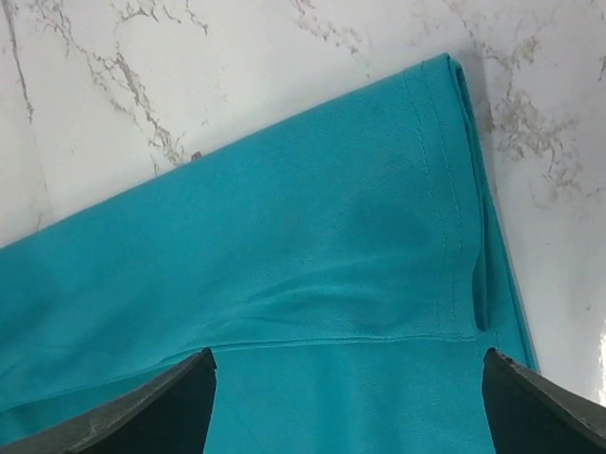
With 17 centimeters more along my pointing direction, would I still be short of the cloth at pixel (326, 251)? no
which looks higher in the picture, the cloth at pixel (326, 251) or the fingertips the cloth at pixel (326, 251)
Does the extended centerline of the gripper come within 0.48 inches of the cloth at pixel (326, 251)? no
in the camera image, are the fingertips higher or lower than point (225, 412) higher
